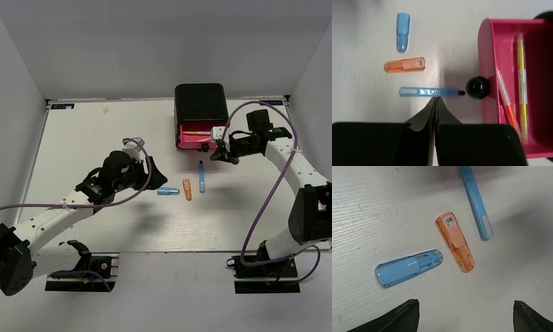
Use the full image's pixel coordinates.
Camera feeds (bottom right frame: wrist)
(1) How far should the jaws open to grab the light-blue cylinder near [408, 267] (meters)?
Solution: 0.026 meters.
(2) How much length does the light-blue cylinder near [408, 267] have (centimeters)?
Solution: 8.6 centimeters.
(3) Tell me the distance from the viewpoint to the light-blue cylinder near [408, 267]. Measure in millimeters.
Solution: 270 millimeters.
